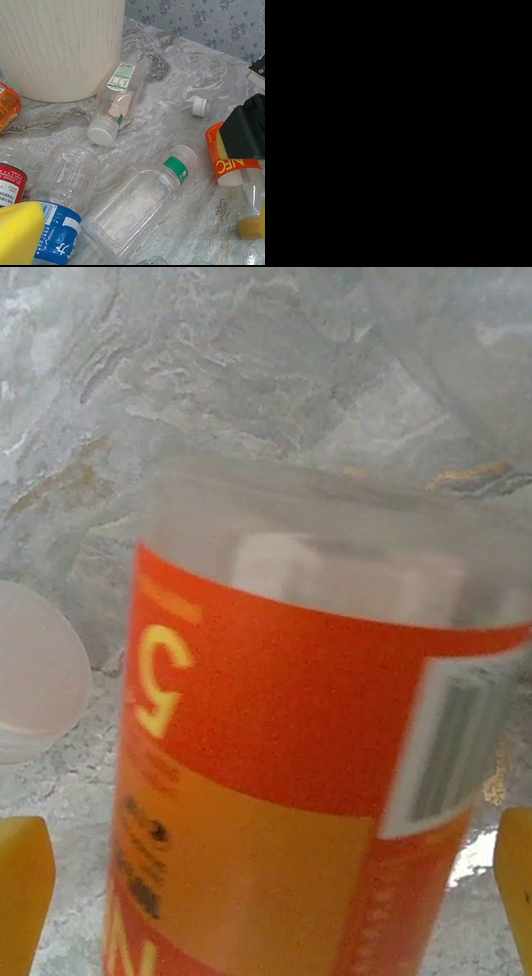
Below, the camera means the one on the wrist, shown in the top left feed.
- pointing at the blue-labelled bottle near (59, 226): required horizontal and vertical move
I need it in cm. Return JSON. Positive means right and down.
- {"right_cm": -8.3, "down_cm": 9.0}
- Moving forward 10 centimetres along where it's aimed, does the hand stay short of the blue-labelled bottle near (59, 226)? Return JSON.
- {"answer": false}
- How much left-right adjustment before the fingers are lined up with the loose white cap near (199, 105), in cm? Return JSON. Positive means right.
- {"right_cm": 8.3}
- Along the tool's pointing axis, how far past the tip is the loose white cap near (199, 105), in cm? Return JSON.
- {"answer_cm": 28.5}
